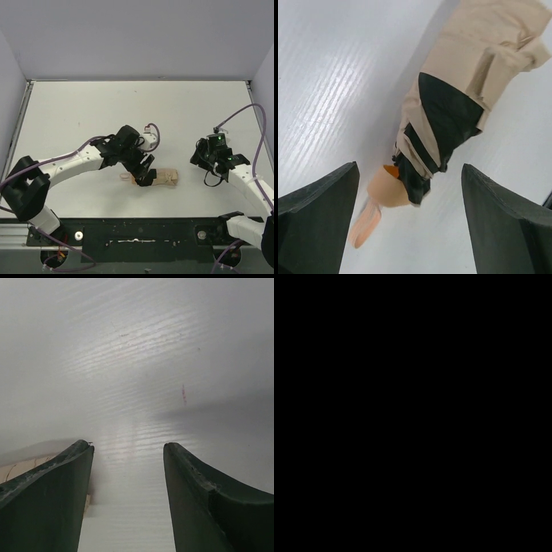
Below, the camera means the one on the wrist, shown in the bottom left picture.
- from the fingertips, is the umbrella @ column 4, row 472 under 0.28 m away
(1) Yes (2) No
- (1)
